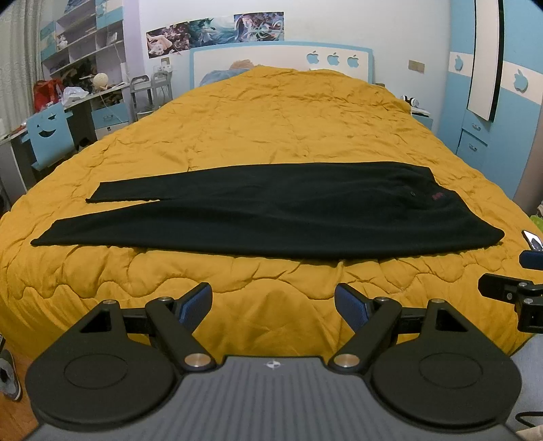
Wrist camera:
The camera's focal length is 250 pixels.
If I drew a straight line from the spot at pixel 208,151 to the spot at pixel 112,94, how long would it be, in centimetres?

~182.1 cm

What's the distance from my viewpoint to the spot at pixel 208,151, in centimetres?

~75.1 cm

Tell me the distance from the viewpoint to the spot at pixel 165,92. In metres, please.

~1.885 m

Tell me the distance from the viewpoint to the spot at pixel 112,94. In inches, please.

~67.4 in

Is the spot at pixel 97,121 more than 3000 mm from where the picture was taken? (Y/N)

N

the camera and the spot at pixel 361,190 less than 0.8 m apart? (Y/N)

Y

